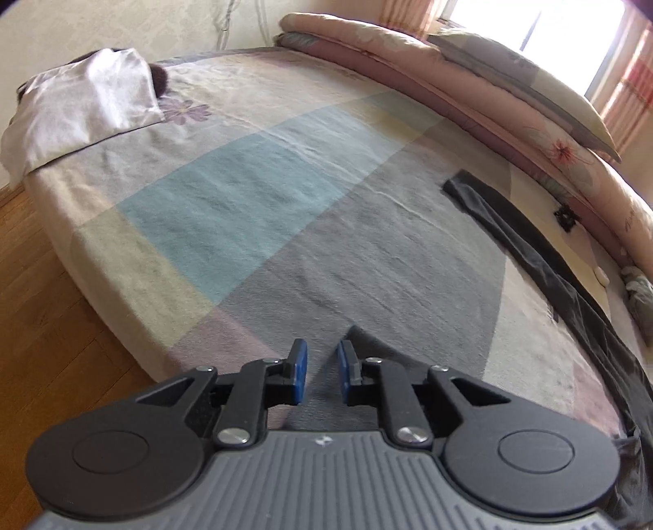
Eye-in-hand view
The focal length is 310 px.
> Nearer to camera: the point at x=357, y=427, or the point at x=173, y=165?
the point at x=357, y=427
> Nearer to camera: the point at x=206, y=49, or the point at x=105, y=223?
the point at x=105, y=223
> Nearer to camera: the point at x=350, y=143, or the point at x=438, y=47?
the point at x=350, y=143
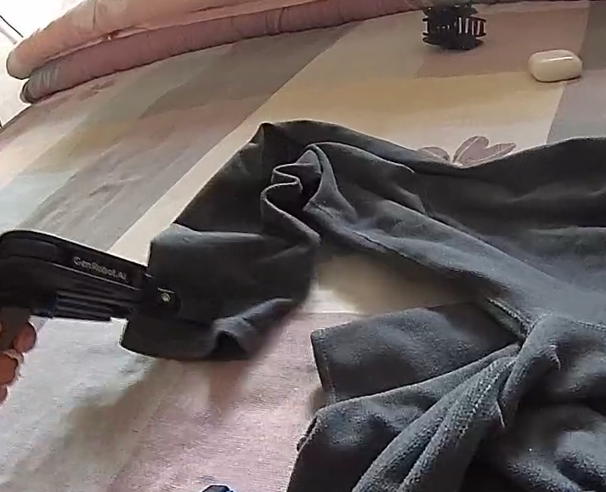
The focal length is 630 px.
> Nearer to camera: the point at x=399, y=443, or the point at x=463, y=37?
the point at x=399, y=443
> Nearer to camera: the point at x=479, y=388, or the point at x=12, y=329?
the point at x=479, y=388
> Nearer to camera: the point at x=30, y=96, or the point at x=65, y=183?
the point at x=65, y=183
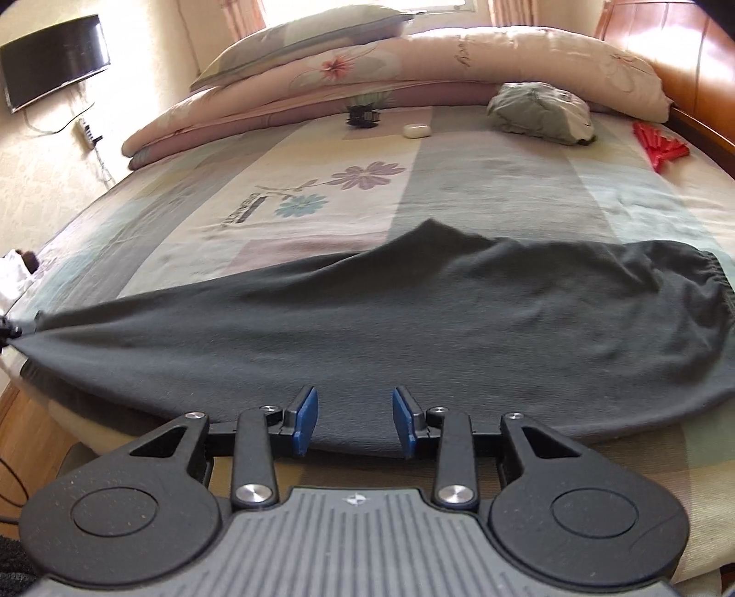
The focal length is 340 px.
> Nearer to camera: the point at x=592, y=115, or the point at x=455, y=380?
the point at x=455, y=380
> Nearer to camera: the point at x=340, y=96, or the point at x=489, y=347?
the point at x=489, y=347
> Nearer to camera: the point at x=562, y=307, or the point at x=378, y=288?
the point at x=562, y=307
